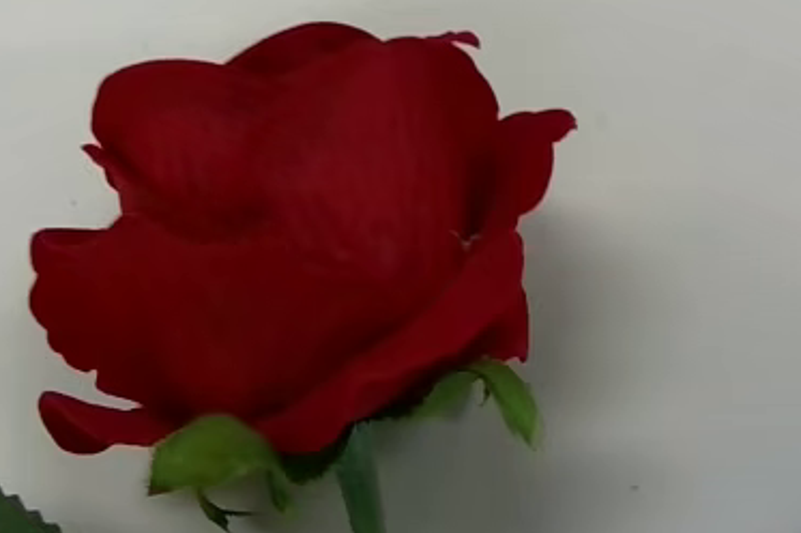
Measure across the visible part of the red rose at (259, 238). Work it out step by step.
True size ≈ 6.4 cm
Edges: (35, 238), (518, 238)
Size in the image = 518 − 35 = 483 px
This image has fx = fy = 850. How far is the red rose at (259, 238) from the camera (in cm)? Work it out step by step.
Distance = focal length × true size ÷ size in the image = 850 × 6.4 ÷ 483 = 11.3 cm
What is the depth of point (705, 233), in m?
0.18
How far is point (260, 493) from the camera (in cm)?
16.7
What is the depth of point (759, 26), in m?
0.19
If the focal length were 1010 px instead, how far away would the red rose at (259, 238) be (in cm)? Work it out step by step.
Distance = focal length × true size ÷ size in the image = 1010 × 6.4 ÷ 483 = 13.4 cm
